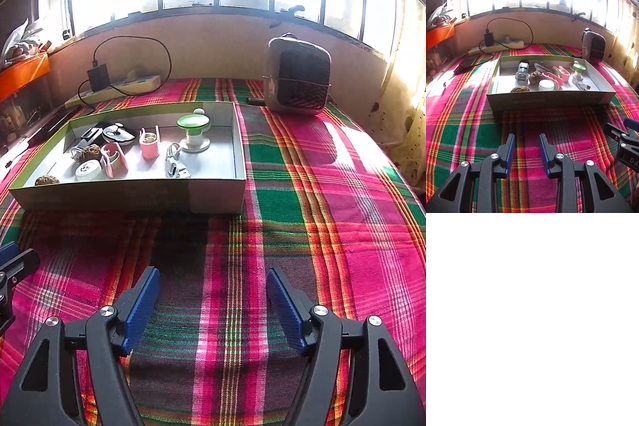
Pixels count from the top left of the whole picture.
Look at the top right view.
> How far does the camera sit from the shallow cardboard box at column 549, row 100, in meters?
That's 0.148 m.
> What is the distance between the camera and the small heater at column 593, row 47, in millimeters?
The small heater at column 593, row 47 sits about 279 mm away.
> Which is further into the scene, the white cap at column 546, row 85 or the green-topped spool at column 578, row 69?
The green-topped spool, I'd say.
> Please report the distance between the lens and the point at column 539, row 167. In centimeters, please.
Its depth is about 10.3 cm.
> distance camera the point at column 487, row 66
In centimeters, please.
Approximately 26.8 cm.
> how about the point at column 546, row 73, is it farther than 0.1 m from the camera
yes
